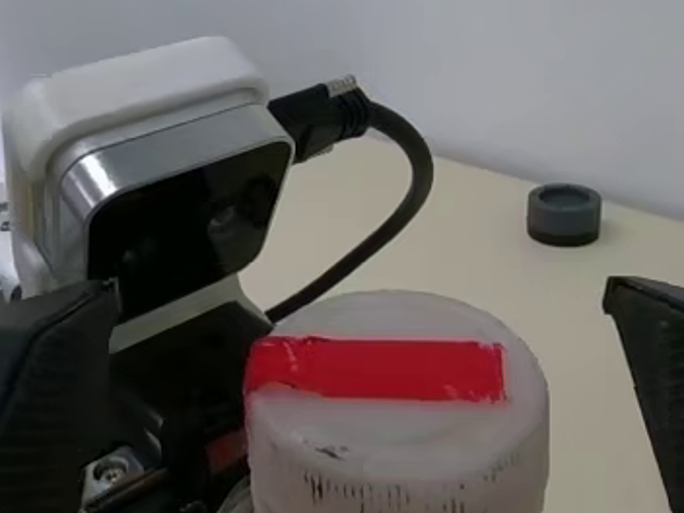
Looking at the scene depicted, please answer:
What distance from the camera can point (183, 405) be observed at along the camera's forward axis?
148mm

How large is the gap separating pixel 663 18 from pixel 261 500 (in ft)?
2.06

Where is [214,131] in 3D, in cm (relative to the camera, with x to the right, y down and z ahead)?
(-2.2, -2.2, 13.0)

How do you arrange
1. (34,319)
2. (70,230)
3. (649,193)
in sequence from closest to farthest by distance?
(34,319)
(70,230)
(649,193)

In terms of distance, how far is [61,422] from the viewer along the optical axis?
7.9cm

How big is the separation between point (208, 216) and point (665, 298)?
0.254 ft

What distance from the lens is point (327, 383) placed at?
9.2cm

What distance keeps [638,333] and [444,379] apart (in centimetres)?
2.5

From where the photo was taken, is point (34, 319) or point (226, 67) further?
point (226, 67)

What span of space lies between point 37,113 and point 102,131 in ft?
0.04

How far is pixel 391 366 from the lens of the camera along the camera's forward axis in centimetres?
9.3

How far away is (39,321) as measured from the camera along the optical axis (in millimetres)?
80

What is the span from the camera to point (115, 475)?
0.15 meters

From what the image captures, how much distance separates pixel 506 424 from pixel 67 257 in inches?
3.18

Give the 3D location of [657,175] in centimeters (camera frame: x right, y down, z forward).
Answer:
(27.0, -7.0, 67.3)

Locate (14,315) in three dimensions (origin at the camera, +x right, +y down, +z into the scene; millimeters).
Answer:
(-36, 7, 82)

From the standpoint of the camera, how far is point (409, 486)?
83mm

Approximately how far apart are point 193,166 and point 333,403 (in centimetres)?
5.2

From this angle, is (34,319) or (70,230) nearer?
(34,319)

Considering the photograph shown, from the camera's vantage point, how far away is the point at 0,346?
0.07 metres

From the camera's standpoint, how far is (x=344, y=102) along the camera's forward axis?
0.503 feet

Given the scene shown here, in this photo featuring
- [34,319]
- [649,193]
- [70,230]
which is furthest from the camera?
[649,193]

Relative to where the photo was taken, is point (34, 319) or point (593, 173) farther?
point (593, 173)
